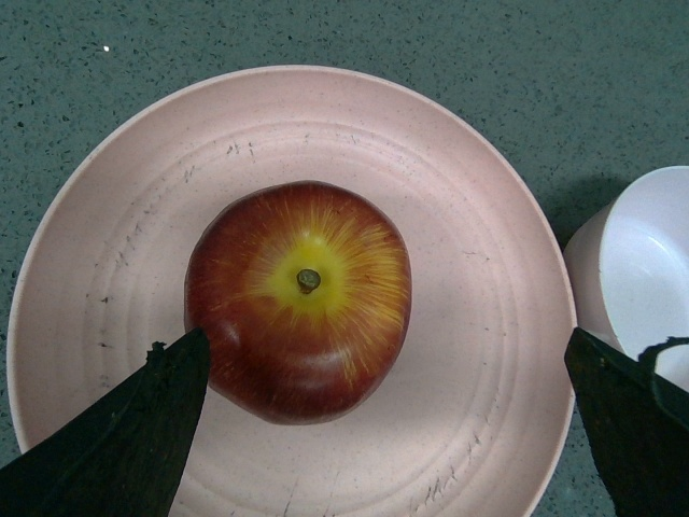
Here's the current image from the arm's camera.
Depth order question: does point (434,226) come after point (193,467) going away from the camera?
Yes.
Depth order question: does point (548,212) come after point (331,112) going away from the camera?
Yes.
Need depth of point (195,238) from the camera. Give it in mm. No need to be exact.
189 millimeters.
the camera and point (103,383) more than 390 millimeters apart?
No.
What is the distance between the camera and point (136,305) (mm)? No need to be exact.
177 millimeters.
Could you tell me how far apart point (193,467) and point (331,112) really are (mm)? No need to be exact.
164 millimeters.
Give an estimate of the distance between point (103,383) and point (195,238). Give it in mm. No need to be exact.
69 millimeters.
